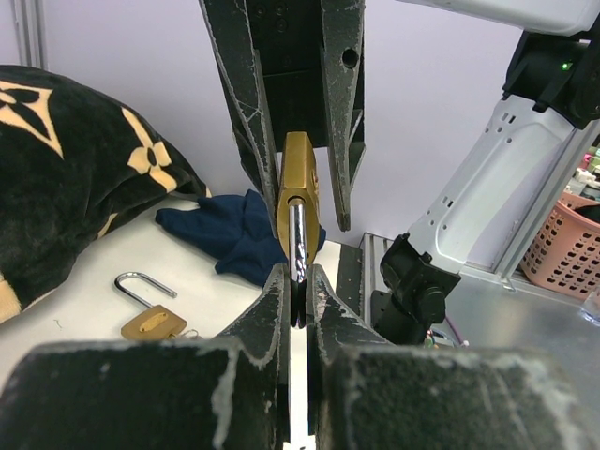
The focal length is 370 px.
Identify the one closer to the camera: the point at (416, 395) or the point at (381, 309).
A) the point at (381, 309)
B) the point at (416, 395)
B) the point at (416, 395)

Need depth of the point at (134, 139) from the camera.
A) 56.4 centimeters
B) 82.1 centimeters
A) 56.4 centimeters

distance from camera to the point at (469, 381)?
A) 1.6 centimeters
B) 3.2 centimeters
B) 3.2 centimeters

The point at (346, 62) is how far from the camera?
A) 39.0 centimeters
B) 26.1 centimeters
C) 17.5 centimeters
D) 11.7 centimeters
C) 17.5 centimeters

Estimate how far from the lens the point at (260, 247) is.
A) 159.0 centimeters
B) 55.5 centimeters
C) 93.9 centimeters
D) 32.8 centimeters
B) 55.5 centimeters

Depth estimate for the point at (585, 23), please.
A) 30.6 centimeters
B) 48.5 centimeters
A) 30.6 centimeters

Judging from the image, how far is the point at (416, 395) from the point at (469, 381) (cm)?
0.5 centimeters

